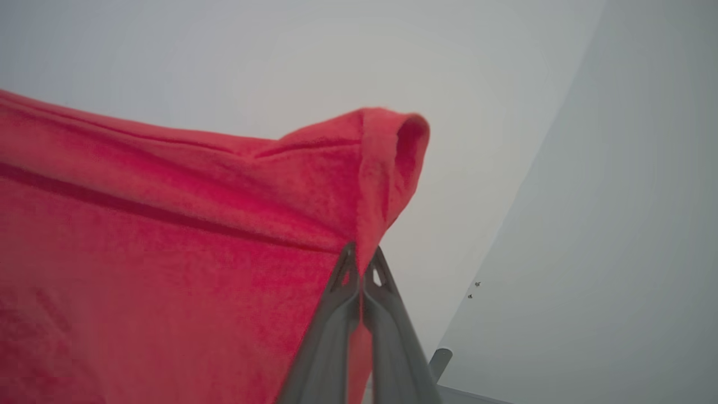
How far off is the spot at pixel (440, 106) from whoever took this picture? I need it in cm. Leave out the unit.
38.0
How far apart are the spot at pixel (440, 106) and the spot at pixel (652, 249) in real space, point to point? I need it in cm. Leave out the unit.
53.5
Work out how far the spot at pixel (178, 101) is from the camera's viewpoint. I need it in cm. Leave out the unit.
38.1
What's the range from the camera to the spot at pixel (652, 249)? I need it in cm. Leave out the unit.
52.0
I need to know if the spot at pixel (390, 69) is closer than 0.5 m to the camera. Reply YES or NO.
YES
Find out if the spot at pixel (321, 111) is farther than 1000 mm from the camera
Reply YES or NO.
NO
